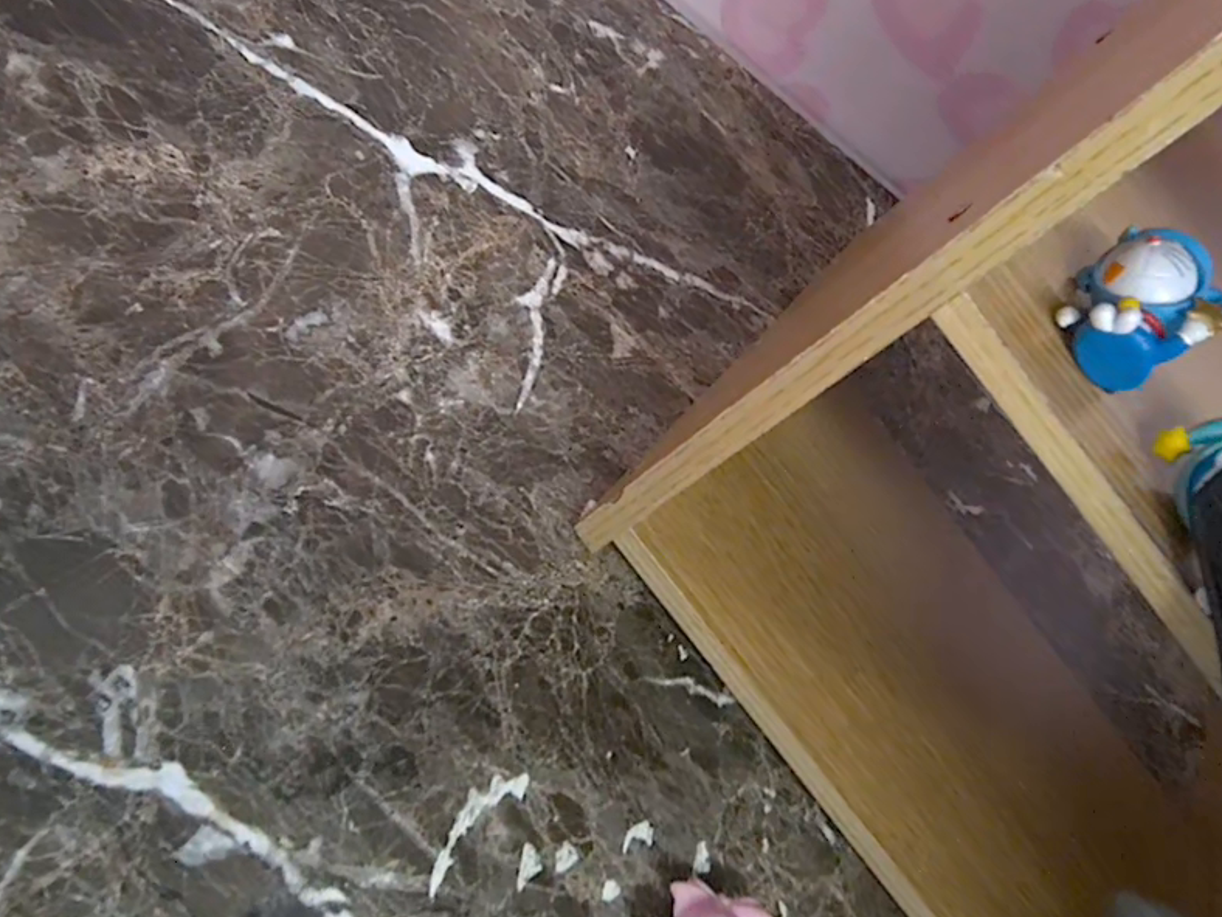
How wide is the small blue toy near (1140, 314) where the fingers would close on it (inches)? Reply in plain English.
The width across the small blue toy near (1140, 314) works out to 1.2 inches.
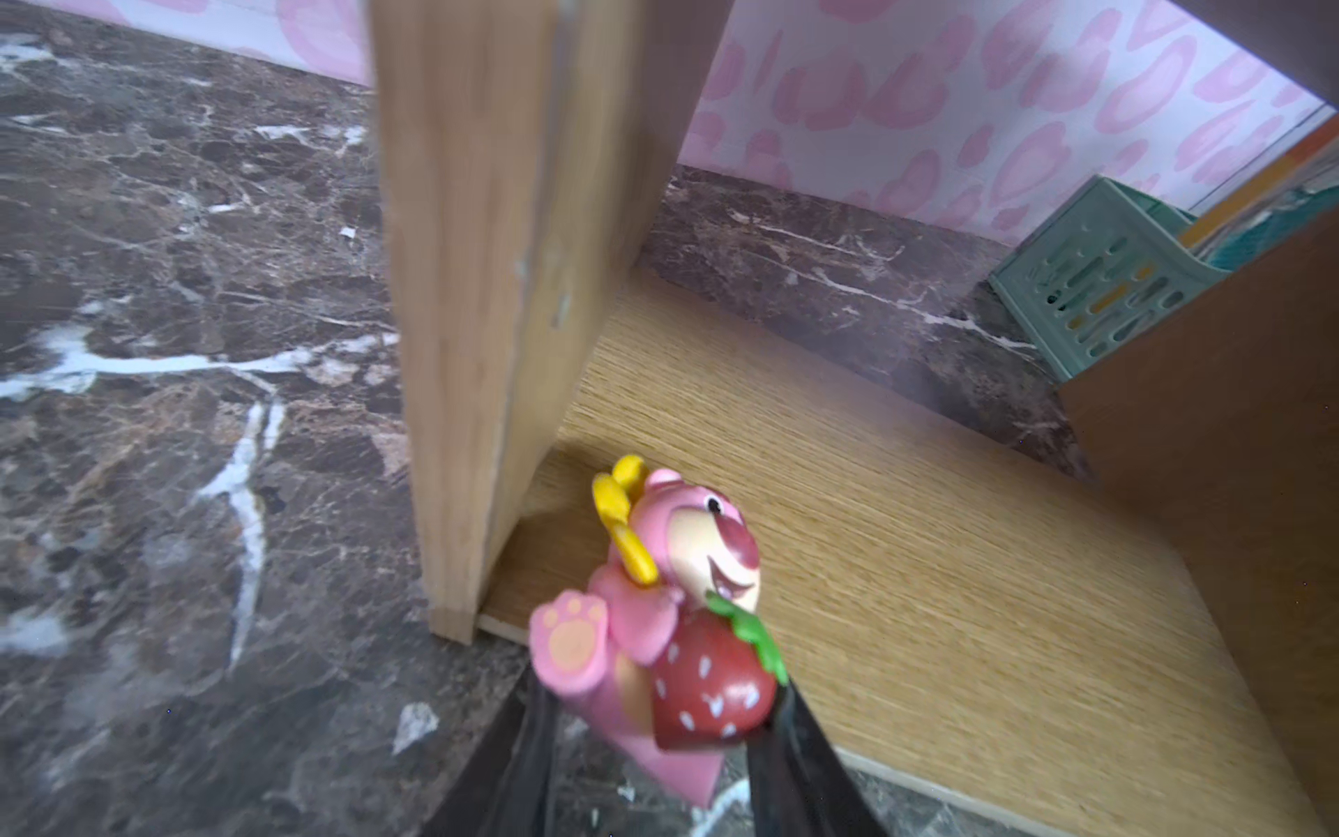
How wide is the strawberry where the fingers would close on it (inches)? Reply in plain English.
The width across the strawberry works out to 0.9 inches.
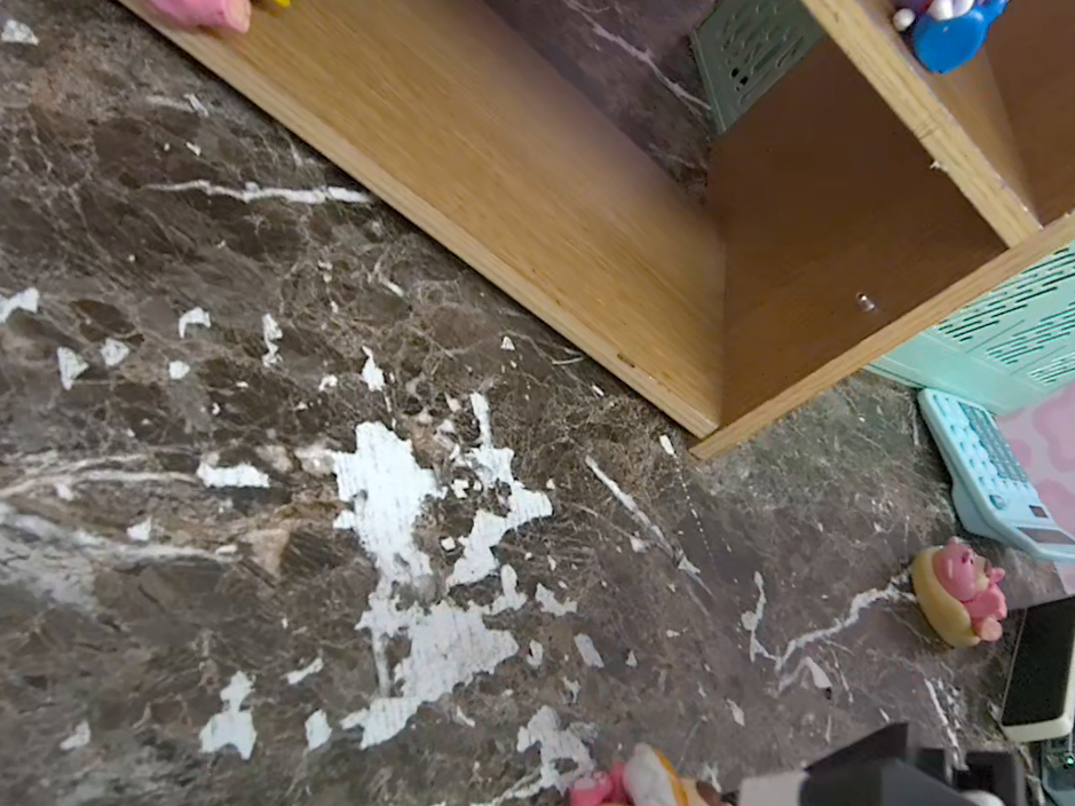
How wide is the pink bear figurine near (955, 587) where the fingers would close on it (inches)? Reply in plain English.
The width across the pink bear figurine near (955, 587) works out to 1.9 inches.
